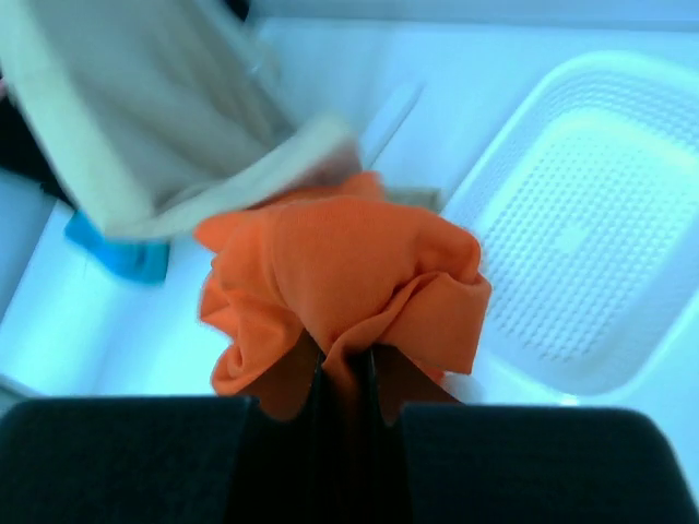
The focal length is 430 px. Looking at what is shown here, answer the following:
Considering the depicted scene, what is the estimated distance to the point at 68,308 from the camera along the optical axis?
0.679m

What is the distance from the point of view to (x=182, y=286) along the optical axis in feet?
2.061

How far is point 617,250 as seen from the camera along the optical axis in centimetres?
46.9

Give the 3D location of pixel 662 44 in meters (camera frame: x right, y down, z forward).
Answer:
(0.405, -0.279, 0.545)

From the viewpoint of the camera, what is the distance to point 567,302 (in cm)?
46.9

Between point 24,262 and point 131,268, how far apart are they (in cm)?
25.9

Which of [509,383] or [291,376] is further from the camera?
[509,383]

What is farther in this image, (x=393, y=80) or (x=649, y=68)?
(x=393, y=80)

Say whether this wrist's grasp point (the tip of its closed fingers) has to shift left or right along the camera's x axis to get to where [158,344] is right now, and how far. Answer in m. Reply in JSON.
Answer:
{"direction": "left", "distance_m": 0.275}

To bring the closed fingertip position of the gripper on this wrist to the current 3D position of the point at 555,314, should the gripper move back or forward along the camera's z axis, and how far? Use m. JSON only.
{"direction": "forward", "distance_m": 0.320}

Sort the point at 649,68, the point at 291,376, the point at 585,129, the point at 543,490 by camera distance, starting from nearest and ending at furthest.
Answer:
the point at 543,490 → the point at 291,376 → the point at 649,68 → the point at 585,129

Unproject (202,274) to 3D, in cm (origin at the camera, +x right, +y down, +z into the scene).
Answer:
(-21.6, 2.1, 62.3)

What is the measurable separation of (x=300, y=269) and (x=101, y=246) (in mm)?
688

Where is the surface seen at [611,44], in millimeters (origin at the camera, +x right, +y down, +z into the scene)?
(349, -288, 562)

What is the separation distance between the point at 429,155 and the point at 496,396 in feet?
1.043

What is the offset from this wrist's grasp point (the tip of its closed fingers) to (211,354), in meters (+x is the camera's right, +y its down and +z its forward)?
(-0.190, 0.112, 0.434)

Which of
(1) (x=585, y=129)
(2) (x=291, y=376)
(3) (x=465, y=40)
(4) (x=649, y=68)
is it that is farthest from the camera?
(3) (x=465, y=40)

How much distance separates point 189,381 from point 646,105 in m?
0.657

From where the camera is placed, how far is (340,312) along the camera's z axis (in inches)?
4.15

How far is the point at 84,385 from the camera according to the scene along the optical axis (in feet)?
2.066

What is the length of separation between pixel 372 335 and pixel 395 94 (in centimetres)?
55.8

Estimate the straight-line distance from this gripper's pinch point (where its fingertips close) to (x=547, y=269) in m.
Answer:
0.405

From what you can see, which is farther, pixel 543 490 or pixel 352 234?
pixel 352 234

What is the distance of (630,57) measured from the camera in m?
0.444

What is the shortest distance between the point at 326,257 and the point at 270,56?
70.2 cm

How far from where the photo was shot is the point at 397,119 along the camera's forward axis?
1.954 feet

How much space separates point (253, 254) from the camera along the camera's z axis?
11.3 centimetres
